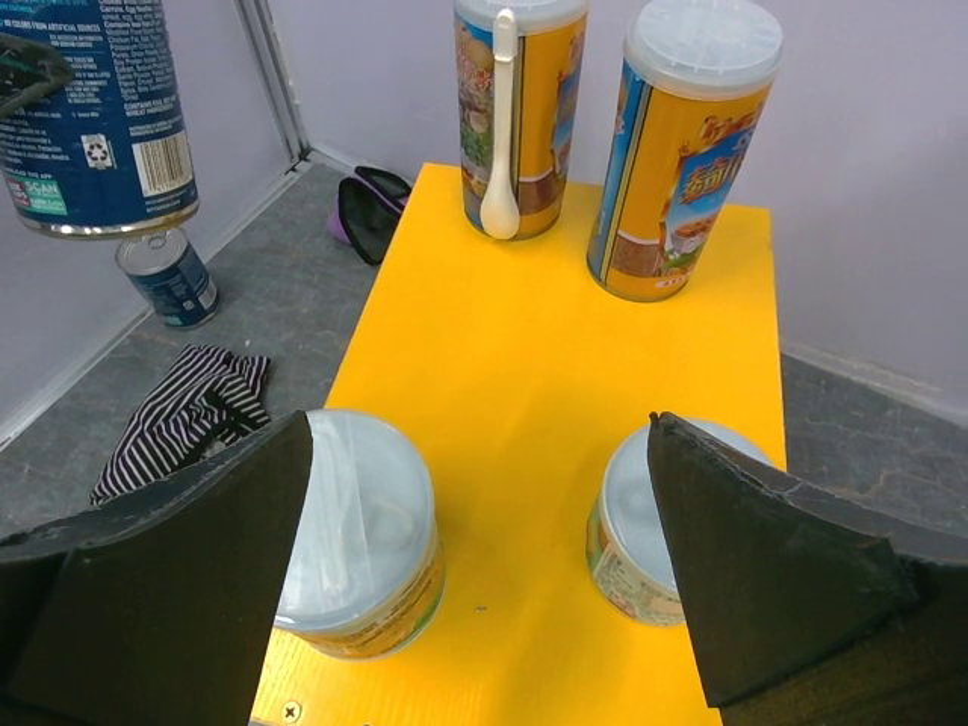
**Measure the sideways offset of the white spoon from the jaws.**
Right: 1.2 centimetres

**Tell me whether the jaws would still fall short of the white spoon once pushed 40 centimetres along their axis.
[A] No
[B] Yes**
[A] No

**What's the left-right separation from the fingertips to the pale lid @ (698,49)?
[A] right: 8.9 centimetres
[B] left: 8.9 centimetres**
[A] right: 8.9 centimetres

